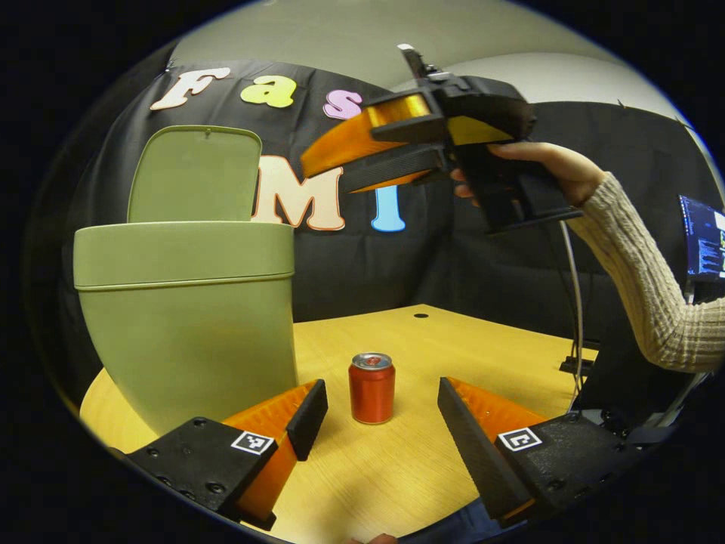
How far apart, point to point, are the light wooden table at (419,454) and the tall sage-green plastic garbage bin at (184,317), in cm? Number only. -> 27.0
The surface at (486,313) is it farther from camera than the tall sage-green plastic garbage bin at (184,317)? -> Yes
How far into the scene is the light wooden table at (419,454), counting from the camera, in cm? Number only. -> 18.6
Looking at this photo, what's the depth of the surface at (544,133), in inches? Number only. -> 27.1
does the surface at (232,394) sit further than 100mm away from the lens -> Yes
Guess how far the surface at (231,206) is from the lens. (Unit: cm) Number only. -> 27.5
